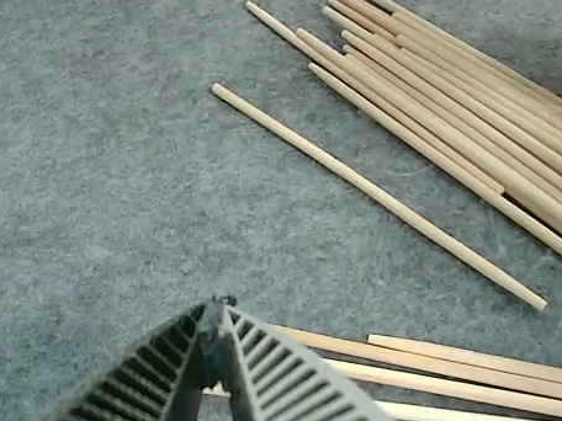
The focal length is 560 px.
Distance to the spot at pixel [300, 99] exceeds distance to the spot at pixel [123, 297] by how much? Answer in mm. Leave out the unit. 71
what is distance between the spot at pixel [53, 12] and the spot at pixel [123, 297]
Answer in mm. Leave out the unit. 223
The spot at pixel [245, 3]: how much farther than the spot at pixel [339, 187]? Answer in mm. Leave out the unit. 90
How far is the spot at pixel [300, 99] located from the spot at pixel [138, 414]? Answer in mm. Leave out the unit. 239
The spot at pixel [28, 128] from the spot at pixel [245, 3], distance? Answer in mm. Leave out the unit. 158
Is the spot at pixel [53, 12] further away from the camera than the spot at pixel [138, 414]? Yes.
